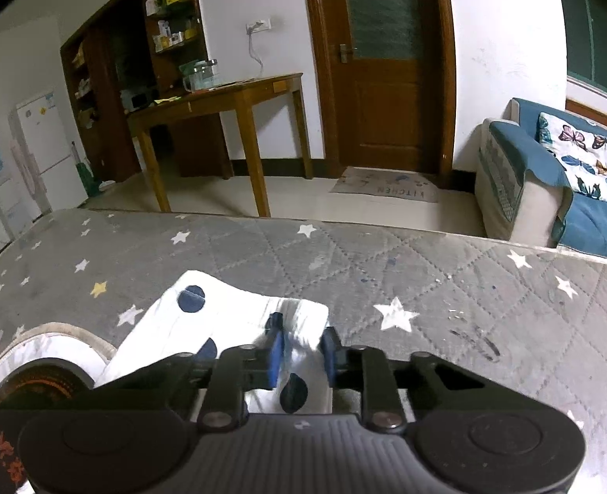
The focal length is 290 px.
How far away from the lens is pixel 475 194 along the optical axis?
1580mm

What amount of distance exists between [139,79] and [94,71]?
668 mm

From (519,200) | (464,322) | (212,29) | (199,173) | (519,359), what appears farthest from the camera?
(199,173)

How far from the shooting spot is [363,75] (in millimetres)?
1817

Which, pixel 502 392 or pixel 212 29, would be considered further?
pixel 212 29

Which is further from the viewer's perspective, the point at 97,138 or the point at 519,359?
the point at 97,138

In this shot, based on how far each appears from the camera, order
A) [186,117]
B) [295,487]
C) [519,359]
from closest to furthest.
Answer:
[295,487], [519,359], [186,117]

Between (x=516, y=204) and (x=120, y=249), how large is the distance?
47.95 inches

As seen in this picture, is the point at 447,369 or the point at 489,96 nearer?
the point at 447,369

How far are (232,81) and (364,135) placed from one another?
1101 millimetres

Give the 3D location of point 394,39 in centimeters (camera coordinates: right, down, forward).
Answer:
(63.6, -147.5, 159.9)

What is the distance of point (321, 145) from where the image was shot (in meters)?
2.07

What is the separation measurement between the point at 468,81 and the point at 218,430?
2.00 meters

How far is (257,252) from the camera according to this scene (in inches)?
10.32

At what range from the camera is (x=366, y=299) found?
0.662 feet

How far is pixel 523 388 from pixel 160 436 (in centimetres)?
18.6

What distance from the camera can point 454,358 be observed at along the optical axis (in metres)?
0.15

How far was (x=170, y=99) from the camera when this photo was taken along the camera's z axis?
146.0cm

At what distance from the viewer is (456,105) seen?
1507mm

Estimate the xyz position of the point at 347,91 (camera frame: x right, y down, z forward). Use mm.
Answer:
(324, -1152, 1919)

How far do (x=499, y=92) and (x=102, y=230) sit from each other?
203.8 cm

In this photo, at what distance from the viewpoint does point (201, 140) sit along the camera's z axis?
94.35 inches

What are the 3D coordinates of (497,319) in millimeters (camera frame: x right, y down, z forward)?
(138, 49, 168)
